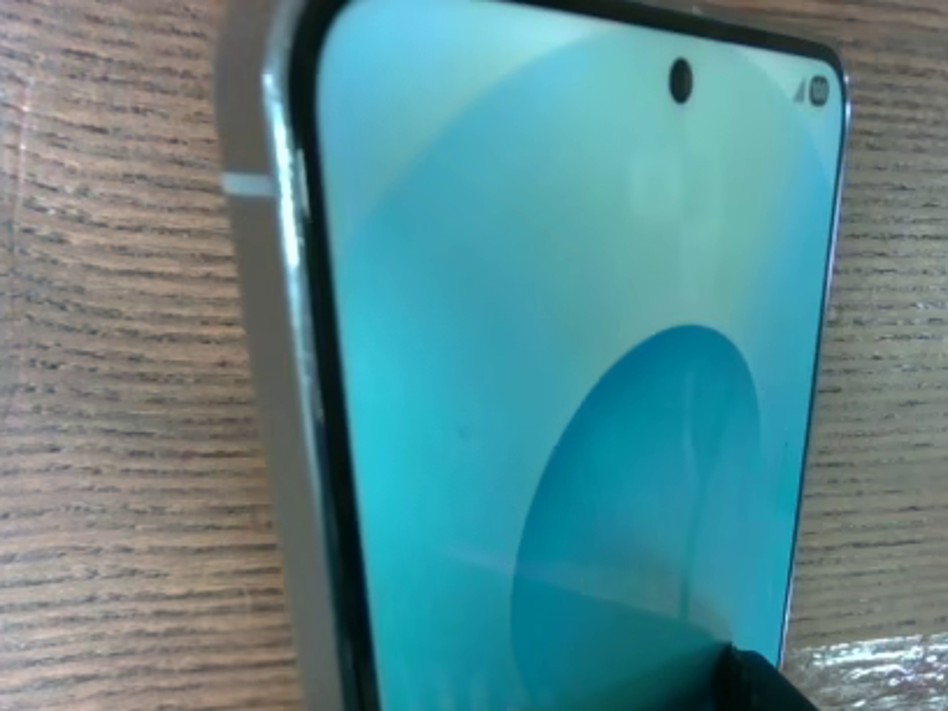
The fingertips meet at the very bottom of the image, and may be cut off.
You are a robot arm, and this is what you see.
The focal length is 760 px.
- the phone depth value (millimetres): 65
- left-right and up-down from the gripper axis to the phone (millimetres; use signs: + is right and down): -3, -63
